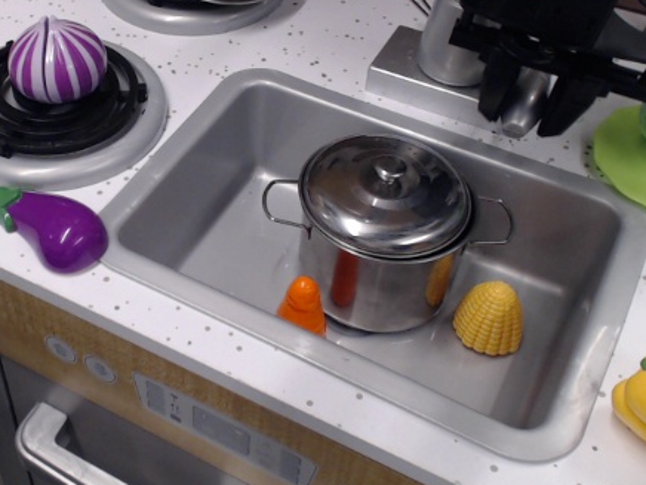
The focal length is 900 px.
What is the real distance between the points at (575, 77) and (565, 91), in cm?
2.0
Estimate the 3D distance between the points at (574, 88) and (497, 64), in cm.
3.9
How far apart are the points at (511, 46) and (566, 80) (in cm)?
4.5
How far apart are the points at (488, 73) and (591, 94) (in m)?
0.051
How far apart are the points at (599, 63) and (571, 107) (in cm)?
2.7
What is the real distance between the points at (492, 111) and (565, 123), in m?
0.037
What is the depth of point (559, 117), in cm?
47.0
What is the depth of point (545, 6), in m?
0.429
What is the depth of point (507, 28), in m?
0.456
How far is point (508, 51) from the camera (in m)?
0.452
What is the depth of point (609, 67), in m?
0.446
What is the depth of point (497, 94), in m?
0.473
